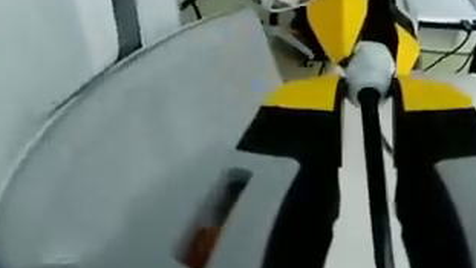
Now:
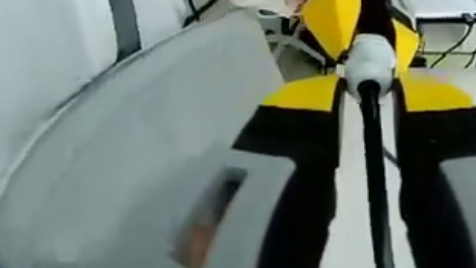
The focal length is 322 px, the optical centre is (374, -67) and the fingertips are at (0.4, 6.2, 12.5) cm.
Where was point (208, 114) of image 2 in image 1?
[208, 115]
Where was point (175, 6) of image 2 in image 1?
[177, 5]
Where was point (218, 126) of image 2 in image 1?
[218, 127]
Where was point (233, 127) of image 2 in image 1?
[236, 129]
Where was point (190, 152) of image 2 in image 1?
[190, 153]
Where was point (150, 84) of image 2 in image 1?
[151, 84]
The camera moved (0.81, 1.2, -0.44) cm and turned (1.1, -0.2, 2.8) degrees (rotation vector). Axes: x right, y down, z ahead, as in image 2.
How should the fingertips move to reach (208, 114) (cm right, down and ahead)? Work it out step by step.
Match in image 1: (208, 115)
Lens distortion: too large to triangulate
Estimated depth ≈ 23.2 cm
Right of the camera ≈ -15.1 cm
Down from the camera ≈ 16.5 cm
Offset = (right, down, depth) - fingertips = (-15.1, 16.5, 23.2) - (0.4, 6.2, 12.5) = (-15.5, 10.3, 10.7) cm
Would the fingertips close on that exact spot? no
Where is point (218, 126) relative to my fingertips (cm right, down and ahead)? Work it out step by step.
Match in image 1: (218, 127)
Lens distortion: too large to triangulate
Estimated depth ≈ 23.5 cm
Right of the camera ≈ -14.5 cm
Down from the camera ≈ 18.0 cm
Offset = (right, down, depth) - fingertips = (-14.5, 18.0, 23.5) - (0.4, 6.2, 12.5) = (-14.9, 11.8, 11.0) cm
Would the fingertips close on that exact spot? no
